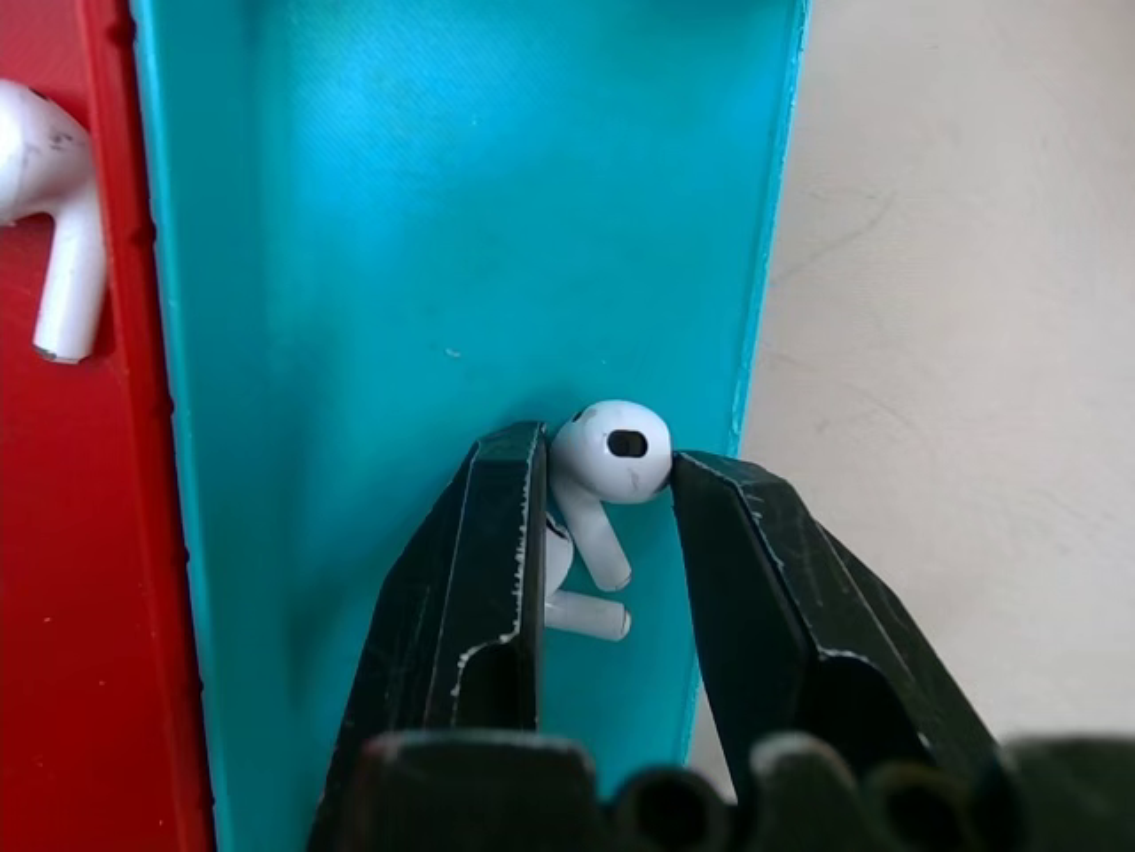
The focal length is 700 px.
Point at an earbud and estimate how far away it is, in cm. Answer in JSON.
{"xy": [45, 146], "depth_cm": 7.4}
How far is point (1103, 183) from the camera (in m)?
0.118
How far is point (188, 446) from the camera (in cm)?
7.4
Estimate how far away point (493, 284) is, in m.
0.097
